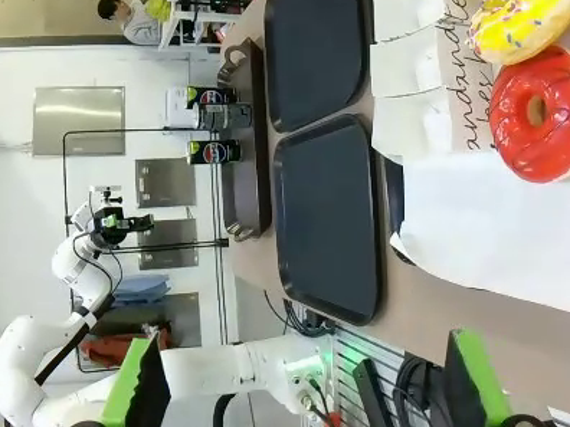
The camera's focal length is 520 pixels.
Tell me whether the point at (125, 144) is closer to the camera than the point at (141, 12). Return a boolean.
False
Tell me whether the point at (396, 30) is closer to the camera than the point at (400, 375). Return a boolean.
True
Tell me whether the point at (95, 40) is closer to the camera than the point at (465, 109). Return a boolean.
False
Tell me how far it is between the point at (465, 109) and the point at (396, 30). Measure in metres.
Around 0.11 m, point to point.
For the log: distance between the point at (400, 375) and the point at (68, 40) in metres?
Around 3.39 m.
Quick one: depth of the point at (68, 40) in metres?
Close to 3.32 m.
